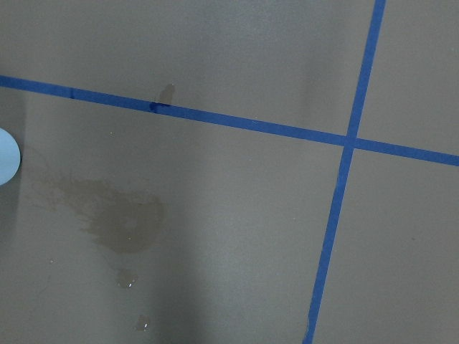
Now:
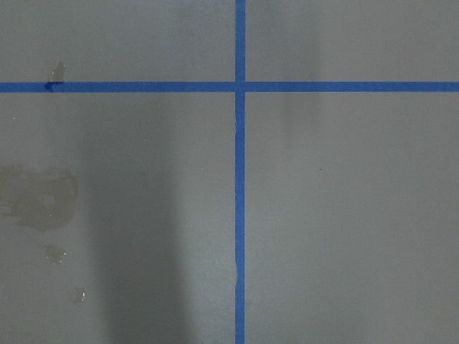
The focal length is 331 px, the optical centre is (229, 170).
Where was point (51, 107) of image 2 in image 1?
[153, 128]
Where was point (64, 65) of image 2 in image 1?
[174, 88]
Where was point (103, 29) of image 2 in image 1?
[222, 58]
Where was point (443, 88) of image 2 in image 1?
out of view
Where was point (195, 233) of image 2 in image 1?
[273, 282]
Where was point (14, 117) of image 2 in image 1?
[112, 133]
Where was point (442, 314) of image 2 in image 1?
out of view
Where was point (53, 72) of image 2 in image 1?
[161, 92]
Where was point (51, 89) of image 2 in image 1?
[155, 111]
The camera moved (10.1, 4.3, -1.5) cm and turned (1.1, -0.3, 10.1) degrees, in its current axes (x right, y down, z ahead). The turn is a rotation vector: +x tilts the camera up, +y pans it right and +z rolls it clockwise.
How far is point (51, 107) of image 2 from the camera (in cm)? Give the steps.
Match in image 1: (153, 128)
Lens distortion: small
Without the rotation = (153, 128) rotated by (-1.1, 0.3, -10.1) degrees = (149, 148)
Parallax in x = 149 - 51 = 98 px
Pixels from centre = 149 - 229 = -80 px
Depth = (focal length × move right - pixels from centre × move ahead) / parallax = (331 × 10.1 - (-80) × (-1.5)) / 98 = (3343.1 - 120) / 98 = 3223.1 / 98 = 32.9 cm
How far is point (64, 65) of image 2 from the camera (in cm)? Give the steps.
Match in image 1: (174, 88)
Lens distortion: small
Without the rotation = (174, 88) rotated by (-1.1, 0.3, -10.1) degrees = (163, 105)
Parallax in x = 163 - 64 = 99 px
Pixels from centre = 163 - 229 = -66 px
Depth = (focal length × move right - pixels from centre × move ahead) / parallax = (331 × 10.1 - (-66) × (-1.5)) / 99 = (3343.1 - 99) / 99 = 3244.1 / 99 = 32.8 cm
